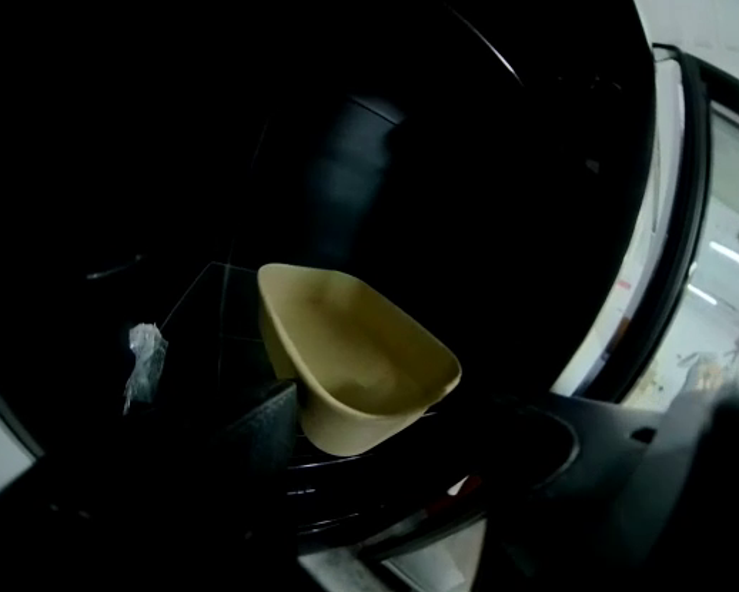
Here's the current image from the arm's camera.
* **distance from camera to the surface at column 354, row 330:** 16 cm
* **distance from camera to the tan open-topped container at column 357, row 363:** 14 cm
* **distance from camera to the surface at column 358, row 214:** 26 cm
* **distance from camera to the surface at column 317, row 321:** 16 cm
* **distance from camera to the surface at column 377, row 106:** 19 cm
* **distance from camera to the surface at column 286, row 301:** 16 cm
